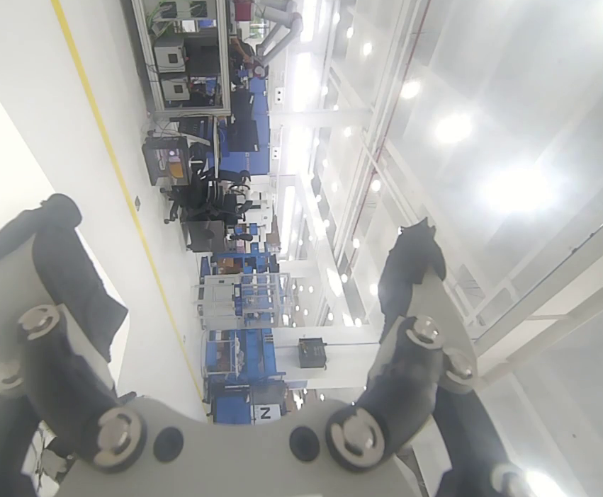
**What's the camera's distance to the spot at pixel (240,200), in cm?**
Close to 482.2cm.

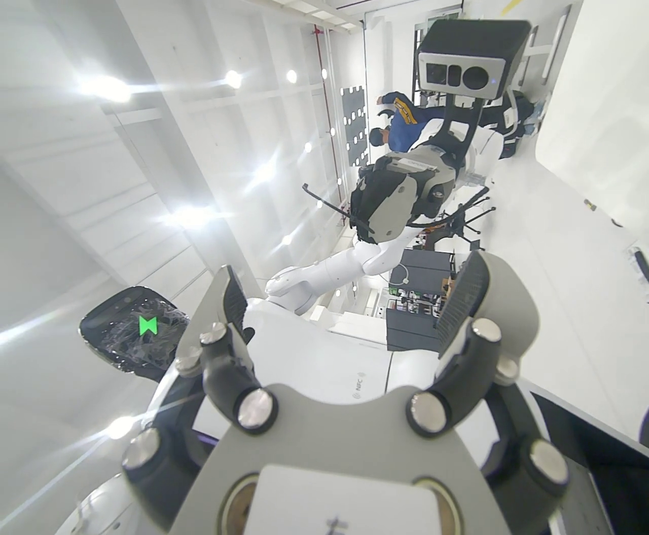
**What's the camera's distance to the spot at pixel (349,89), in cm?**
Close to 602.8cm.

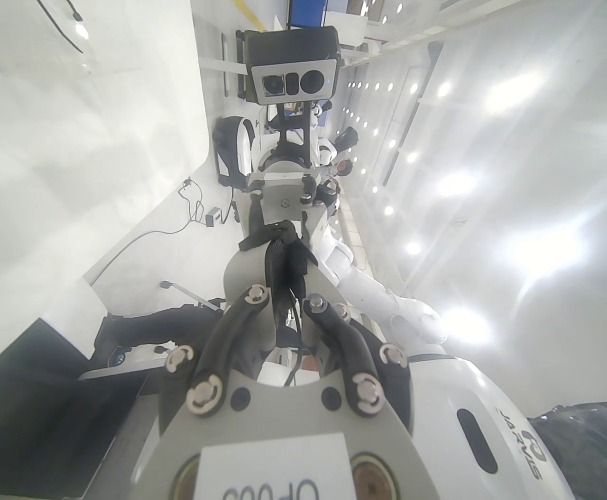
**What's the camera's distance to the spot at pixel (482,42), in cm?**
Close to 373.0cm.

